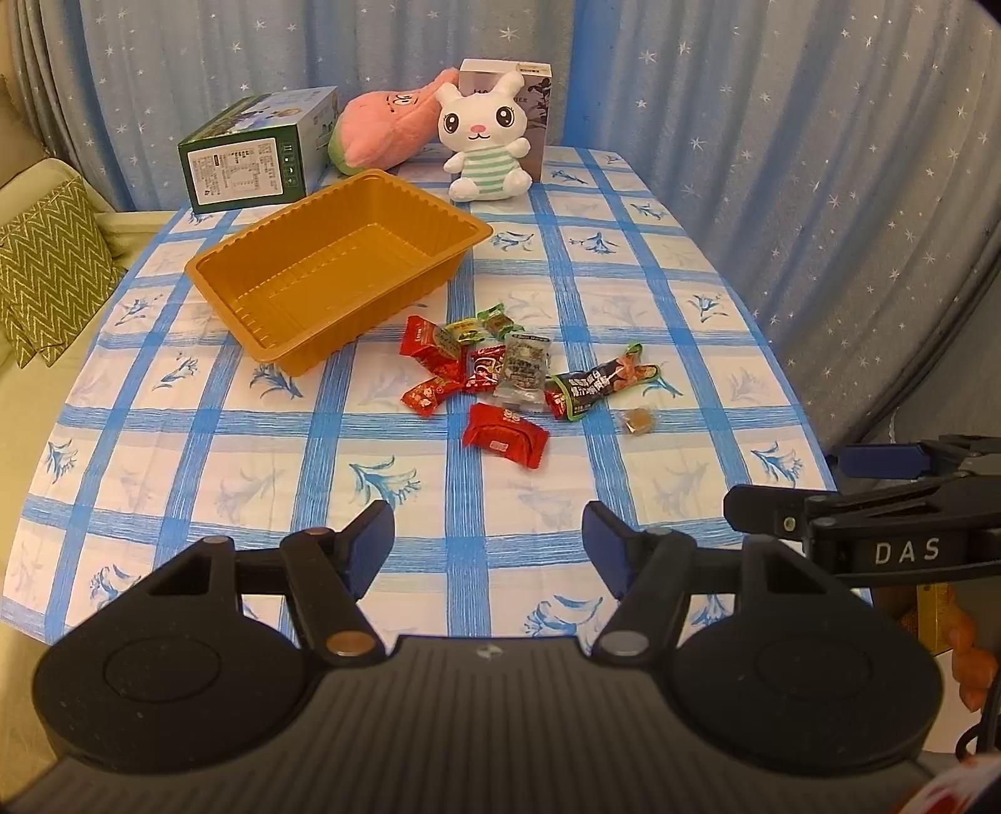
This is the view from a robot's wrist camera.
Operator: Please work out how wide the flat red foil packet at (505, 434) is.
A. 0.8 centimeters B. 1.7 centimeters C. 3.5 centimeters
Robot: C.
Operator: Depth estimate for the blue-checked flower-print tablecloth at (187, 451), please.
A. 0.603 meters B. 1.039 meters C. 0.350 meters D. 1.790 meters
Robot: C.
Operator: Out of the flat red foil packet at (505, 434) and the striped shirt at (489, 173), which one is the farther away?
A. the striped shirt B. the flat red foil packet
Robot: A.
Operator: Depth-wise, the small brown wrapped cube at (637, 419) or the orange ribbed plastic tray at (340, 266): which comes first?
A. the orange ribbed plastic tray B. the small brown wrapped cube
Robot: B.
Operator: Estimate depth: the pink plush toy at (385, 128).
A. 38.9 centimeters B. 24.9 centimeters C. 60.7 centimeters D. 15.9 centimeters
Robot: C.
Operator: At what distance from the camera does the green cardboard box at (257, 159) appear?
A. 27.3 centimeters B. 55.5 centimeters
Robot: B.
